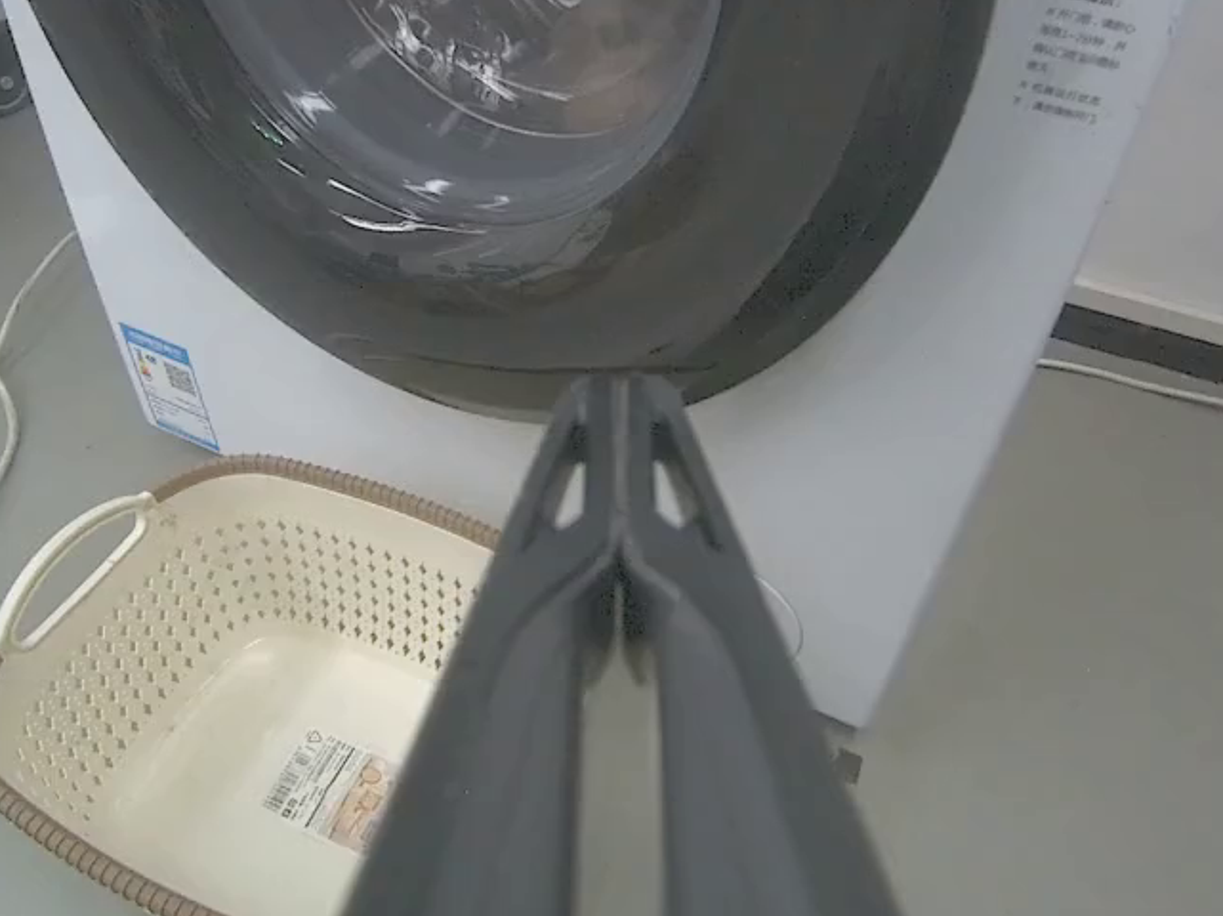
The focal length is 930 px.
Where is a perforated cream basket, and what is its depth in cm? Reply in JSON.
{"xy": [189, 718], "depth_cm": 60.7}
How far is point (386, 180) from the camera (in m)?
0.509
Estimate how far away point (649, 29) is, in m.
0.401
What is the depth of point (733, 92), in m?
0.345
